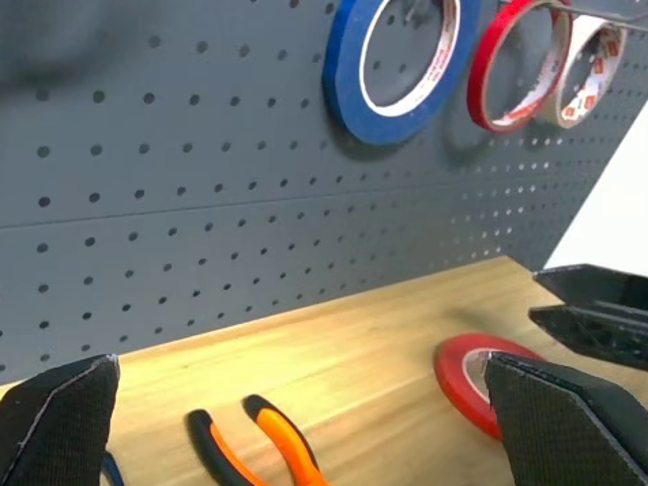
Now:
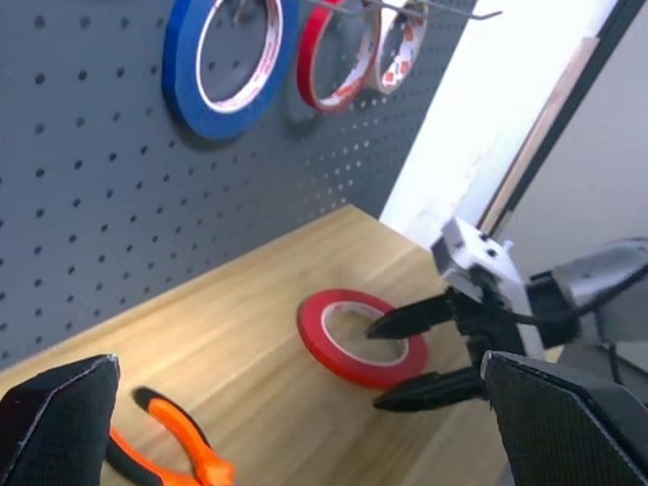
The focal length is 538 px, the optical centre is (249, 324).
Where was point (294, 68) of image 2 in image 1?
[465, 81]
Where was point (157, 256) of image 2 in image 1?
[291, 267]
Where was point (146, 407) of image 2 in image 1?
[254, 417]
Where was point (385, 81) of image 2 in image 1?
[565, 114]
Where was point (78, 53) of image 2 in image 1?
[243, 26]
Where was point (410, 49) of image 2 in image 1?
[598, 82]
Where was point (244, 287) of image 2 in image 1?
[378, 319]
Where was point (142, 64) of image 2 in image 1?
[305, 50]
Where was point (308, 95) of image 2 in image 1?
[477, 113]
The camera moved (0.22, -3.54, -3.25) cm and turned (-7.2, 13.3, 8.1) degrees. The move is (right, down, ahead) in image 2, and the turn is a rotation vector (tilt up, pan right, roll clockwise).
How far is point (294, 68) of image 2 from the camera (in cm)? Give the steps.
Match in image 1: (465, 81)
Lens distortion: small
Without the rotation = (465, 81) rotated by (7.2, -13.3, -8.1) degrees = (299, -9)
Shift in y = -9 − 68 = -77 px
Pixels from centre = -9 − 324 = -333 px
Depth = (focal length × move down − pixels from centre × move ahead) / shift = (538 × (-3.54) − (-333) × (-3.25)) / (-77) = (-1904.52 − 1082.25) / (-77) = -2986.77 / (-77) = 38.8 cm
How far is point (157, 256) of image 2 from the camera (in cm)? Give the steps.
Match in image 1: (291, 267)
Lens distortion: small
Without the rotation = (291, 267) rotated by (7.2, -13.3, -8.1) degrees = (151, 200)
Shift in y = 200 − 256 = -56 px
Pixels from centre = 200 − 324 = -124 px
Depth = (focal length × move down − pixels from centre × move ahead) / shift = (538 × (-3.54) − (-124) × (-3.25)) / (-56) = (-1904.52 − 403) / (-56) = -2307.52 / (-56) = 41.2 cm
